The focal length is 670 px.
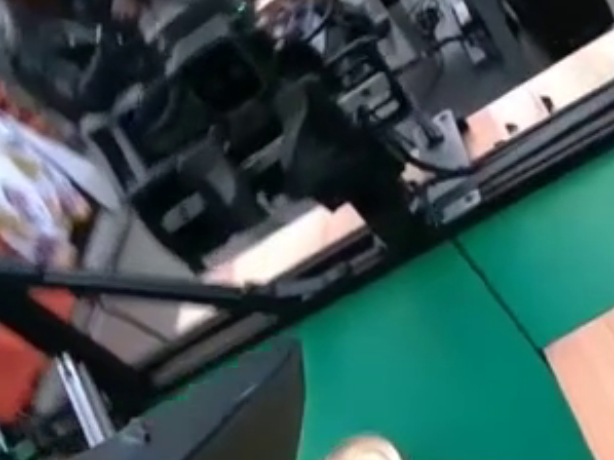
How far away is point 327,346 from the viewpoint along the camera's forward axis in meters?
0.651

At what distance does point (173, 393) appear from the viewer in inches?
30.77

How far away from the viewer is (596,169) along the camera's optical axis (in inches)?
22.34

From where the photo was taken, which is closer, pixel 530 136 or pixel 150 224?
pixel 150 224

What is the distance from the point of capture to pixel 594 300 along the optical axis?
1.541 ft

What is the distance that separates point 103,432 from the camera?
73.0 centimetres

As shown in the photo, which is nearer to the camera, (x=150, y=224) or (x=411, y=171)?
(x=150, y=224)

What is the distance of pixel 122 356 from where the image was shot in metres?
0.805

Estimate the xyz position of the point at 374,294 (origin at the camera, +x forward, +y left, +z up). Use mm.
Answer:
(658, -69, -64)

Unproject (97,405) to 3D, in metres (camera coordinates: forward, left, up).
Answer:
(0.741, 0.218, -0.187)

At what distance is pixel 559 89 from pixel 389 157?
23.7cm

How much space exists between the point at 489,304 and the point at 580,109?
0.724 ft

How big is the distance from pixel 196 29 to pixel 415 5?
2.669 metres

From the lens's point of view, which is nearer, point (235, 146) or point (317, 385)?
point (235, 146)

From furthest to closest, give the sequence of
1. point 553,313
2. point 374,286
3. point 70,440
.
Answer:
point 70,440, point 374,286, point 553,313

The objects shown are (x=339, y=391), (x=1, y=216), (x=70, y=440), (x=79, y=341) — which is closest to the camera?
(x=339, y=391)

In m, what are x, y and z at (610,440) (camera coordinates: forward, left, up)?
(0.342, -0.167, -0.117)

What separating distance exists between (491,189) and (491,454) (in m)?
0.270

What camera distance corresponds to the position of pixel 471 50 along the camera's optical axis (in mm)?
2432

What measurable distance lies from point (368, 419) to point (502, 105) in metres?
0.389

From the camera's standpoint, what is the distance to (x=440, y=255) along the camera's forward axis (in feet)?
2.066

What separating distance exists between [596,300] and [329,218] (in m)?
0.401

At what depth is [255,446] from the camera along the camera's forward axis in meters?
0.090
